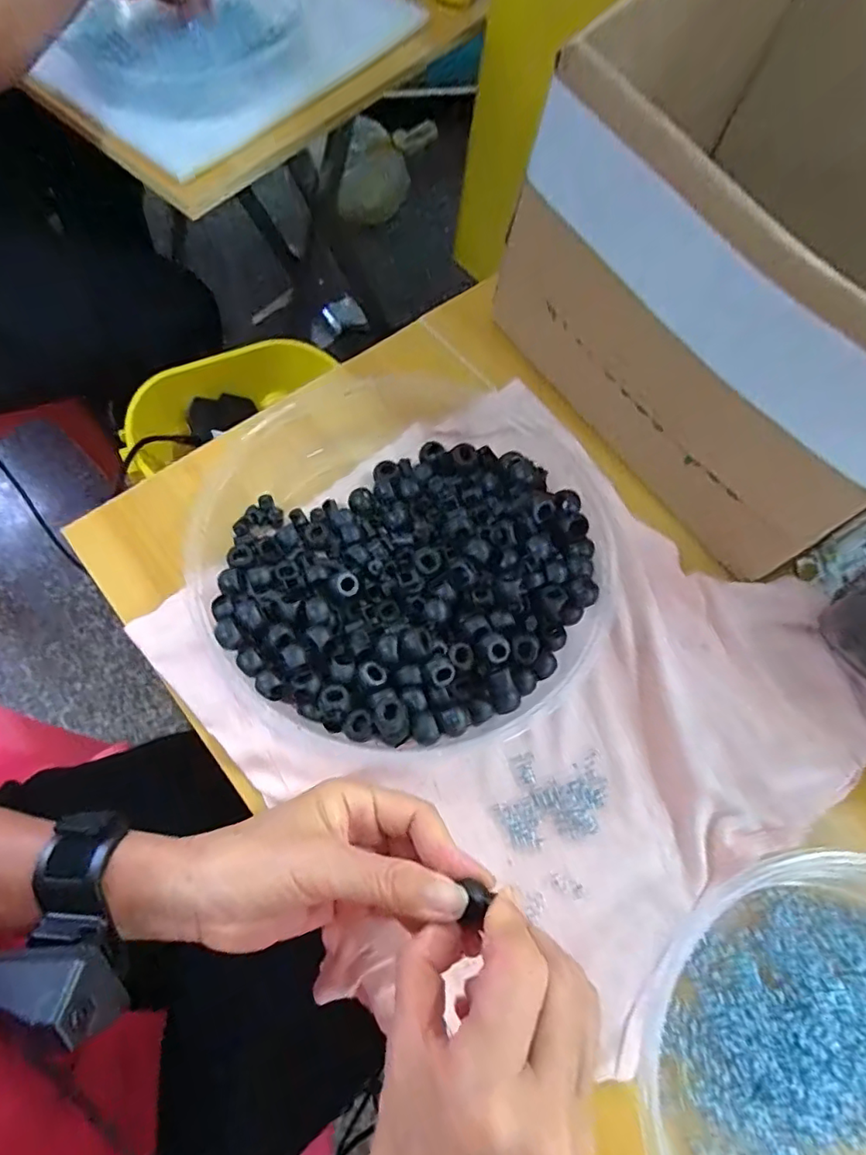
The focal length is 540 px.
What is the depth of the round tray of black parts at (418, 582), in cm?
32.5
